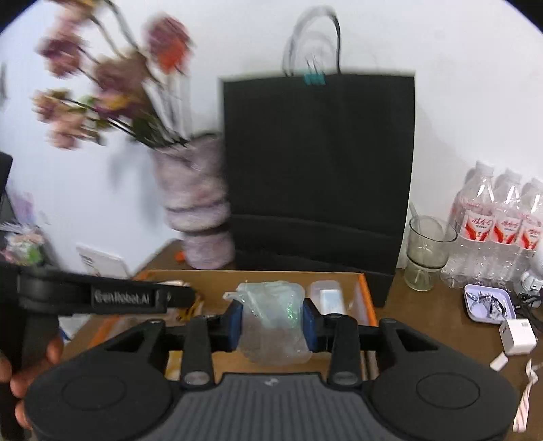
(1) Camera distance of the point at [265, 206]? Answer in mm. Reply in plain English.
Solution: The depth of the point at [265, 206] is 354 millimetres.
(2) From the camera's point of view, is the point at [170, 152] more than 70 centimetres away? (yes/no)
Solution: no
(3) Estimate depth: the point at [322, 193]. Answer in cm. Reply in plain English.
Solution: The point at [322, 193] lies at roughly 31.5 centimetres from the camera.
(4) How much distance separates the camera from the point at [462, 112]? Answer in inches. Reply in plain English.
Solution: The point at [462, 112] is at a depth of 10.2 inches.
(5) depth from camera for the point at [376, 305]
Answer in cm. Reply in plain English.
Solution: The estimated depth of the point at [376, 305] from the camera is 36.0 centimetres.
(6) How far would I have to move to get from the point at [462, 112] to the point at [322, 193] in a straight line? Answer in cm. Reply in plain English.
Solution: Measured in 3D, the distance from the point at [462, 112] to the point at [322, 193] is 26.6 centimetres.
